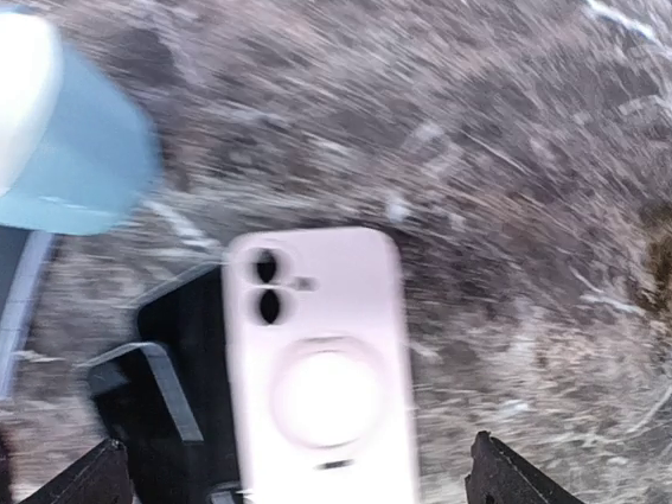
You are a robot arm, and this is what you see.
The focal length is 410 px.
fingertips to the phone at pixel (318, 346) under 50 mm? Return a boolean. False
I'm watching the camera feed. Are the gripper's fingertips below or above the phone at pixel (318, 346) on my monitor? Below
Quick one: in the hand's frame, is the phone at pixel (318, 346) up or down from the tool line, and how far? Down: 21 mm
